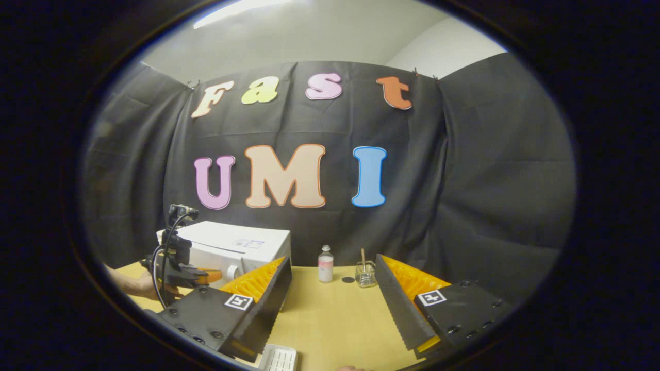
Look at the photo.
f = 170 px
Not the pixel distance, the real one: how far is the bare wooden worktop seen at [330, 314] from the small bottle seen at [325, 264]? 24.4cm
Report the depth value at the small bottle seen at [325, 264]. 59.8cm
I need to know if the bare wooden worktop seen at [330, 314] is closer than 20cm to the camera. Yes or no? No
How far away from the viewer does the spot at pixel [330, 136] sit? 72.8cm
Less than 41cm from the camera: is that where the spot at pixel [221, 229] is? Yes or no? No
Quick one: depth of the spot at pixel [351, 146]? 73.5cm
